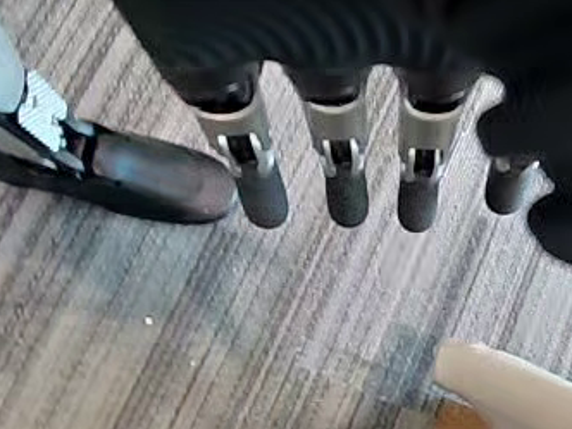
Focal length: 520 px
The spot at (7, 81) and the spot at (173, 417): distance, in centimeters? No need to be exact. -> 30
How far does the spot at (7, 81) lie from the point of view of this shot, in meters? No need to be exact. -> 0.33
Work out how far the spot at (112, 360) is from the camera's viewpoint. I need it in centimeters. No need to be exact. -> 49
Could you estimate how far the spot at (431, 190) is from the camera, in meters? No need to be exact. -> 0.17
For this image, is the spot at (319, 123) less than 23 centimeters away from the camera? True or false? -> true
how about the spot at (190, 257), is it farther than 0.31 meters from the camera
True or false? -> true
